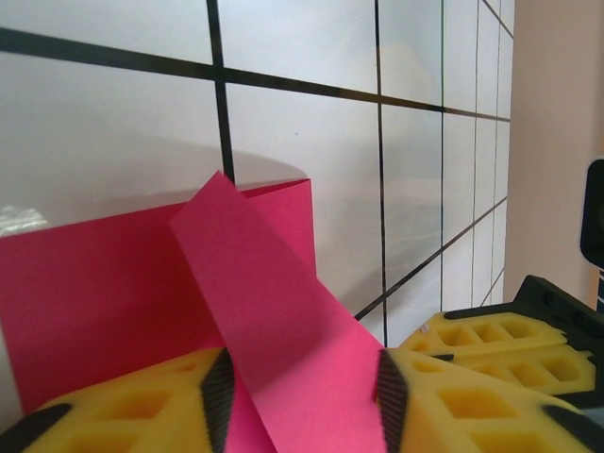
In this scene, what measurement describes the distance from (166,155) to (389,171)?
5.10 inches

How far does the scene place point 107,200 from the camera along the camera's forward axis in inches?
3.12

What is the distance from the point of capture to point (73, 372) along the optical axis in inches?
2.99

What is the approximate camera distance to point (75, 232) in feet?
0.244

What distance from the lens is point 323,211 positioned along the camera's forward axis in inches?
5.73

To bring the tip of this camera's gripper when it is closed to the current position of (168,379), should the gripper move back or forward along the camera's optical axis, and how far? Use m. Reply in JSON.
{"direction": "back", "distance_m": 0.021}

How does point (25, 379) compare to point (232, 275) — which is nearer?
point (25, 379)

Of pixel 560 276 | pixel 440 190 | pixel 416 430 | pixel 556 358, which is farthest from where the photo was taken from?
pixel 560 276

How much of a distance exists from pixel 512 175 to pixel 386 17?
0.476m

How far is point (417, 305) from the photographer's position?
9.50 inches

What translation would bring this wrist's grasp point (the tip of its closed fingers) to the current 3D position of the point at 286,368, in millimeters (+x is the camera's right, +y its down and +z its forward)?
(-5, 0, -2)

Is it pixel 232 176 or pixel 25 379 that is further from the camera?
pixel 232 176

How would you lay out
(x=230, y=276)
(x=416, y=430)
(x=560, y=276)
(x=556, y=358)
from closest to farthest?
(x=416, y=430)
(x=230, y=276)
(x=556, y=358)
(x=560, y=276)

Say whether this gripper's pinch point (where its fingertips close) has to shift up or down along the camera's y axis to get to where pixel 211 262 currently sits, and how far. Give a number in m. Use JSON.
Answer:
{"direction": "up", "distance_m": 0.026}

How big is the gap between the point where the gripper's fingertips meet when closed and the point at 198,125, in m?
0.067

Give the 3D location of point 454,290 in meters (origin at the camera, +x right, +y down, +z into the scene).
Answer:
(0.130, 0.052, 0.313)

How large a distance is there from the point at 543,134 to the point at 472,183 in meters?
0.291

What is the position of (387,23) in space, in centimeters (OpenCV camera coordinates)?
(4.2, -10.0, 18.0)

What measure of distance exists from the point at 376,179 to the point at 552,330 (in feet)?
0.309

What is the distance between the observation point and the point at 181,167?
0.307 ft

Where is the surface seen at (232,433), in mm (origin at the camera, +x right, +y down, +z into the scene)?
(-19, 59, 106)

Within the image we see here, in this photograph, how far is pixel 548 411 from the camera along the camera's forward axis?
0.061 m

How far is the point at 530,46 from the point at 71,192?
633 mm

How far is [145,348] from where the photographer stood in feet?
0.291

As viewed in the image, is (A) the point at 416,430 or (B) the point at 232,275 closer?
(A) the point at 416,430

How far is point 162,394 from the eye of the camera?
0.229 ft

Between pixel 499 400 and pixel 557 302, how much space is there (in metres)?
0.113
